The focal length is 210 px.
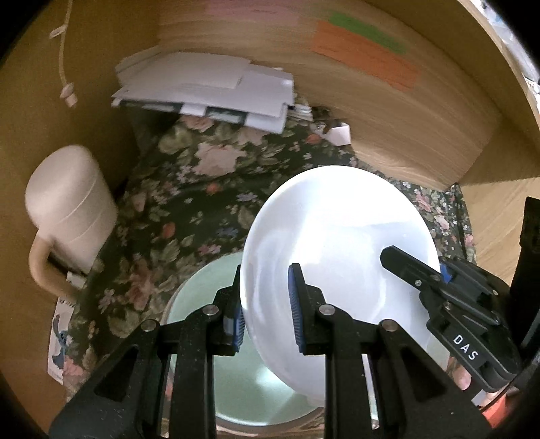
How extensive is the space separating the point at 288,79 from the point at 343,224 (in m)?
0.216

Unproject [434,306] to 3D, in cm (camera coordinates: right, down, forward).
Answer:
(9.8, 5.3, 8.6)

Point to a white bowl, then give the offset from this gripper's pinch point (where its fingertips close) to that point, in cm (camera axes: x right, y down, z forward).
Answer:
[338,236], offset (5.0, -2.0, 1.7)

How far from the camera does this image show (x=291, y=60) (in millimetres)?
268

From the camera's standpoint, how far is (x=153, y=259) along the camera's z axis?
0.714 ft

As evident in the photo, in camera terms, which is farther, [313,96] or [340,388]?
[313,96]

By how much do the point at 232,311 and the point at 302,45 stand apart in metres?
0.361

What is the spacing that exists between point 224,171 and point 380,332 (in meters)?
0.247

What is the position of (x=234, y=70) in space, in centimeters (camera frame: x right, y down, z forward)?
(-4.8, -19.8, 22.4)

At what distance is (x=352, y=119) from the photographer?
34.5 centimetres

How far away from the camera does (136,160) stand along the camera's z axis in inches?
10.70

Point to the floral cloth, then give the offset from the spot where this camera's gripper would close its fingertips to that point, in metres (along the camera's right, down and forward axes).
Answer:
(176,209), offset (-0.125, -0.045, 0.125)

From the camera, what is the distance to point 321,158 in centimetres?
28.9

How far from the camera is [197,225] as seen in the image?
0.249 metres

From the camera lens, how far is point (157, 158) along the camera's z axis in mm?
223

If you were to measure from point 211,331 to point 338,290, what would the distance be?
0.324 ft

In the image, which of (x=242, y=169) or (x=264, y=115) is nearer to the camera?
(x=264, y=115)

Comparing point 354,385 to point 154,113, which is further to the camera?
point 154,113

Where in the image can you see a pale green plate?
(194, 290)

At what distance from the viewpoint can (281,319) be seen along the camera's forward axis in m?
0.114
